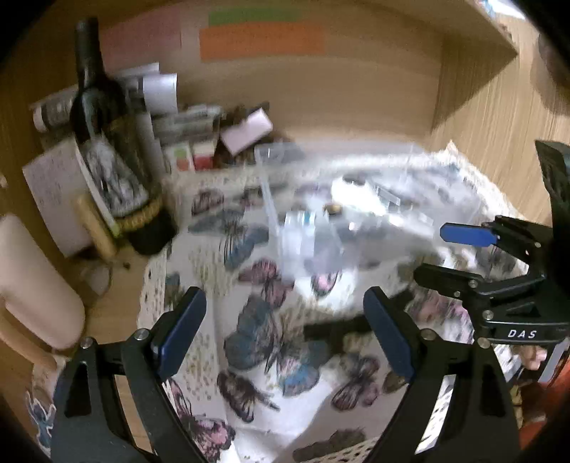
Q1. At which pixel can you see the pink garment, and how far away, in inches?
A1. I can't find the pink garment in this picture.

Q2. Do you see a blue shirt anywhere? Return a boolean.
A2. False

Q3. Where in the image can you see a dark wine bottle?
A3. (107, 142)

